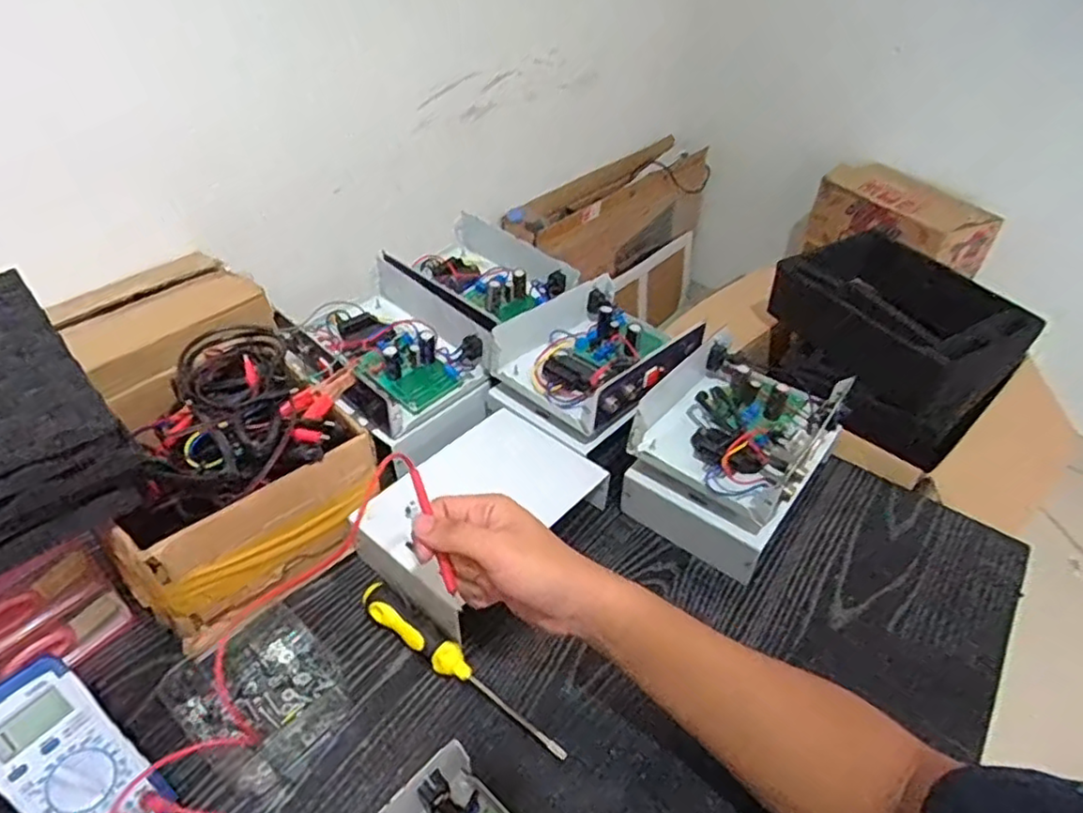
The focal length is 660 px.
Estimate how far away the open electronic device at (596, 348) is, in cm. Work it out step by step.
Edge pixels: (492, 373), (704, 330)
True span across the line of sight ~ 24.2 cm
Apparent span = sqrt((704 - 492)**2 + (373 - 330)**2) = 216 px
Depth = focal length * true span / apparent span = 660 * 24.2 / 216 = 73.9 cm
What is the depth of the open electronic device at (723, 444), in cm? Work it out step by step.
Edge pixels: (851, 377), (729, 577)
True span across the line of sight ~ 24.3 cm
Apparent span = sqrt((851 - 729)**2 + (577 - 377)**2) = 234 px
Depth = focal length * true span / apparent span = 660 * 24.3 / 234 = 68.5 cm
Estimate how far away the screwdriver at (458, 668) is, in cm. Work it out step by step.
Edge pixels: (364, 590), (566, 758)
True span across the line of sight ~ 21.6 cm
Apparent span = sqrt((566 - 364)**2 + (758 - 590)**2) = 263 px
Depth = focal length * true span / apparent span = 660 * 21.6 / 263 = 54.2 cm
